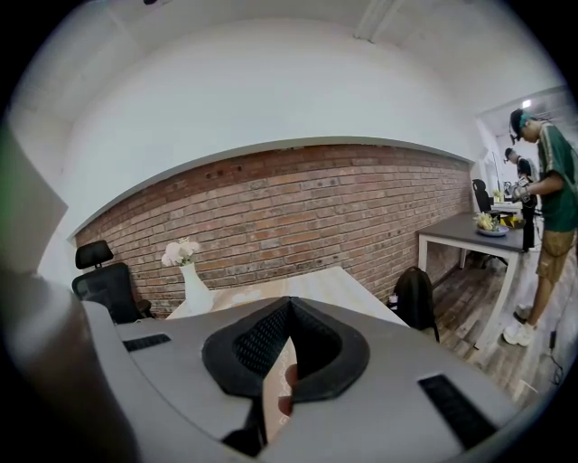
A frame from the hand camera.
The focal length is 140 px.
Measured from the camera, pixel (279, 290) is 0.565 meters away.
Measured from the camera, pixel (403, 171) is 0.860 meters away.
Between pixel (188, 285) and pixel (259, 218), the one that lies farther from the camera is pixel (259, 218).
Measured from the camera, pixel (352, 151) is 0.803 meters away.
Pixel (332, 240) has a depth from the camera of 0.847 meters.
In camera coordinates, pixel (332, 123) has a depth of 0.637 meters.
